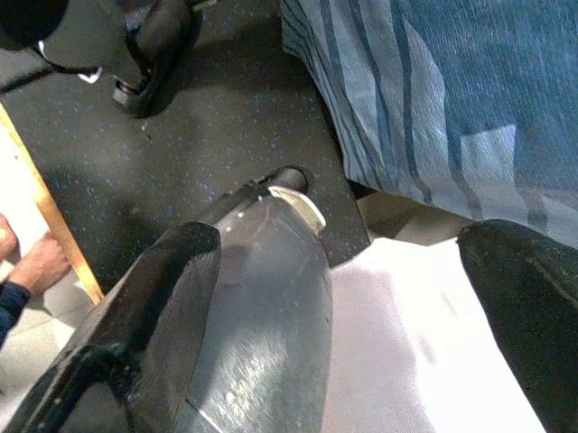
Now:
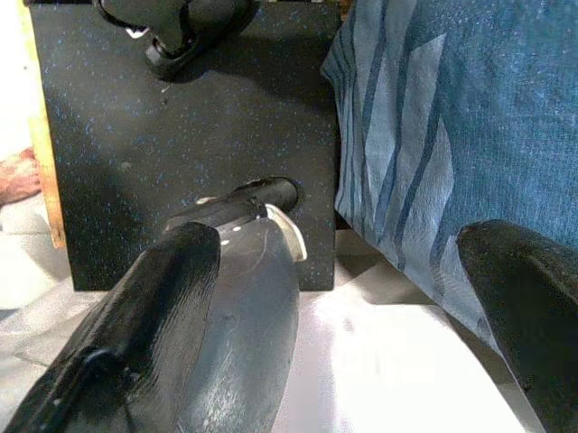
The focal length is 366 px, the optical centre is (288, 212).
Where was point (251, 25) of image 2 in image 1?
[202, 33]
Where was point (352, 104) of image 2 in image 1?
[320, 60]
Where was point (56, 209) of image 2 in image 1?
[88, 274]
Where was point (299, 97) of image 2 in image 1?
[272, 84]
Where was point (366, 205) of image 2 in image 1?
[370, 153]
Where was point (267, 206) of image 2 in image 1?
[271, 188]
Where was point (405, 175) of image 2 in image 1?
[395, 101]
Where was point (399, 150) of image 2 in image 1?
[380, 80]
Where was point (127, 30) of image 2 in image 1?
[81, 76]
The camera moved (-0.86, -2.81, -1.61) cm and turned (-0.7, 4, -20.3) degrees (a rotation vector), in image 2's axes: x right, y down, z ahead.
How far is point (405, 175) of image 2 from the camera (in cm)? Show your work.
Match in image 1: (395, 101)
Lens distortion: small
Without the rotation = (395, 101) rotated by (0.7, -4, 20.3) degrees = (400, 137)
Disparity in y = 137 - 175 = -38 px
Pixels from centre = 137 - 212 = -75 px
Depth = (focal length × move down - pixels from centre × move ahead) / disparity = (366 × (-2.81) - (-75) × (-1.61)) / (-38) = (-1028.46 - 120.75) / (-38) = -1149.21 / (-38) = 30.2 cm
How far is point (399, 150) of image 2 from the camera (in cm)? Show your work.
Match in image 1: (380, 80)
Lens distortion: small
Without the rotation = (380, 80) rotated by (0.7, -4, 20.3) degrees = (394, 113)
Disparity in y = 113 - 150 = -37 px
Pixels from centre = 113 - 212 = -99 px
Depth = (focal length × move down - pixels from centre × move ahead) / disparity = (366 × (-2.81) - (-99) × (-1.61)) / (-37) = (-1028.46 - 159.39) / (-37) = -1187.85 / (-37) = 32.1 cm
